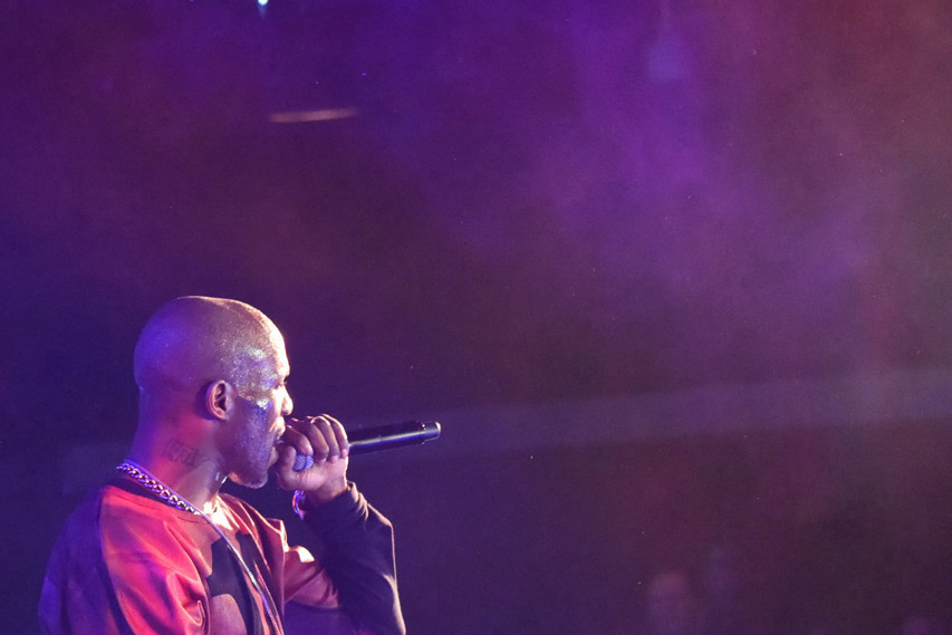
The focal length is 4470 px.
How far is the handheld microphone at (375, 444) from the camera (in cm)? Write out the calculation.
Opposite edges: (295, 458), (441, 425)
Physical size across the line of sight ≈ 19.6 cm
Size in the image = √((441 − 295)² + (458 − 425)²) = 150 px
Depth = focal length × physical size ÷ size in the image = 4470 × 19.6 ÷ 150 = 584.1 cm
